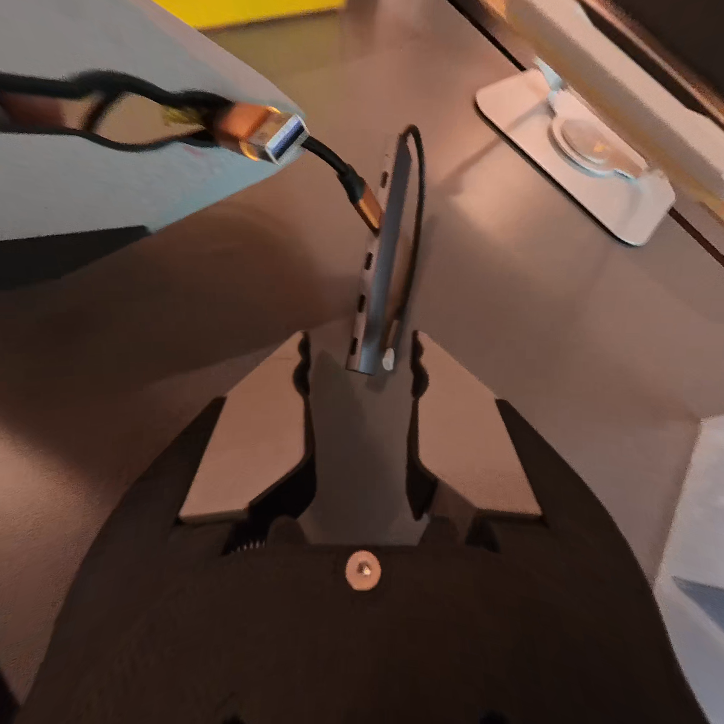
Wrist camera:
How far back from the lens is the spot at pixel (x=238, y=309)? Measure in centimeters. Round it. 17cm
Between the spot at pixel (x=718, y=450) and the spot at pixel (x=398, y=129), what's closest to the camera? The spot at pixel (x=718, y=450)
What is the range offset of the spot at pixel (x=510, y=152) behind the spot at pixel (x=153, y=77)? Measure in centimeters. Round it. 21cm
I want the one farther from the camera, the spot at pixel (x=463, y=426) or the spot at pixel (x=95, y=521). The spot at pixel (x=95, y=521)
